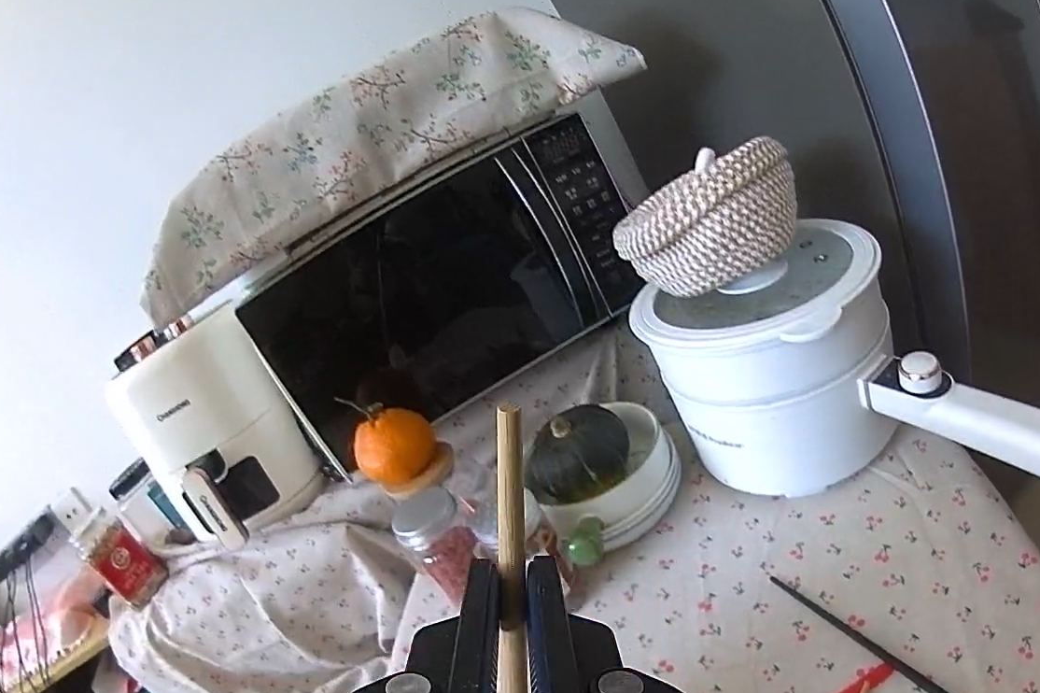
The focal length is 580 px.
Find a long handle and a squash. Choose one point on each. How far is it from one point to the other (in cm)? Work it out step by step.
Long handle: at (949, 414), depth ≈ 32.0 cm
Squash: at (576, 460), depth ≈ 52.2 cm
Gap in the image plane ≈ 25.3 cm
Depth gap = 52.2 - 32.0 = 20.2 cm
Straight-line distance = sqrt(gap in the image plane^2 + depth gap^2) = sqrt(25.3^2 + 20.2^2) = 32.4 cm
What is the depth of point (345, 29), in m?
0.733
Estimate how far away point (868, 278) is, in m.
0.362
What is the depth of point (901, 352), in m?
0.547
